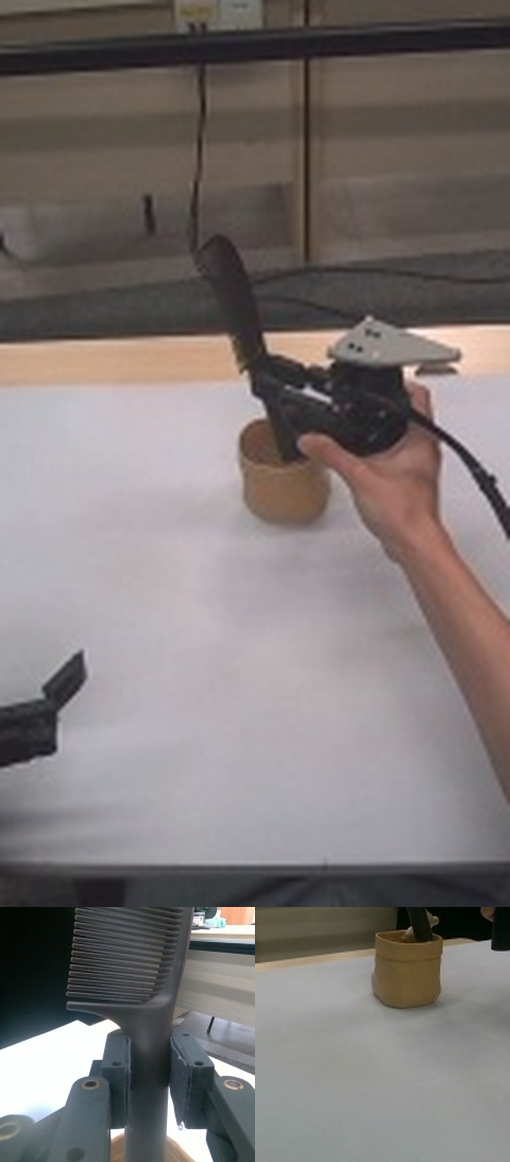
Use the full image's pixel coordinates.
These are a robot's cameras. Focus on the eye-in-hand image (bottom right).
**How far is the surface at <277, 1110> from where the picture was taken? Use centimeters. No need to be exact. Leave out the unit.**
20

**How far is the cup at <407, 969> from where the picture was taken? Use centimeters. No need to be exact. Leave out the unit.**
33

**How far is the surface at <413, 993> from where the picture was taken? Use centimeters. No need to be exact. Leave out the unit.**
34

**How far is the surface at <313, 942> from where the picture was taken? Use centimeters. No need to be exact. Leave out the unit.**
157

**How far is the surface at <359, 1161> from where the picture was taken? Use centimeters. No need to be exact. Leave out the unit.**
18

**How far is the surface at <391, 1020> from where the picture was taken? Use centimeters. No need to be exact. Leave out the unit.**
32

